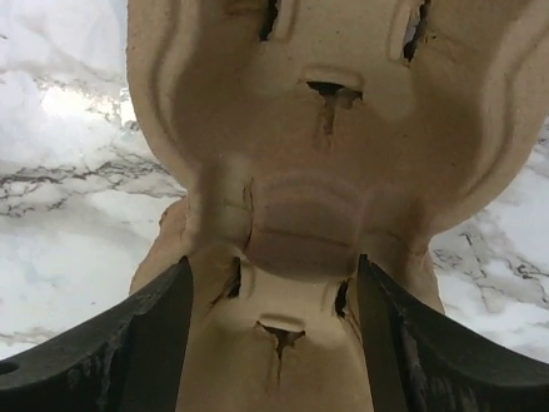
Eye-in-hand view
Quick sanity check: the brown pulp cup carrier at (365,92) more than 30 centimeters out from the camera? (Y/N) N
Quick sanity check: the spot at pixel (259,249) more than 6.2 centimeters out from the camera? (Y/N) Y
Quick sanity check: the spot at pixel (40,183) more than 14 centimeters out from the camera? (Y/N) Y
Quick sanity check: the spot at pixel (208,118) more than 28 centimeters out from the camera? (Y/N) N
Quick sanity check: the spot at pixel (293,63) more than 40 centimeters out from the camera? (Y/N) N
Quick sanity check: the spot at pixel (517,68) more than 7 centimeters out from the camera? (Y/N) Y
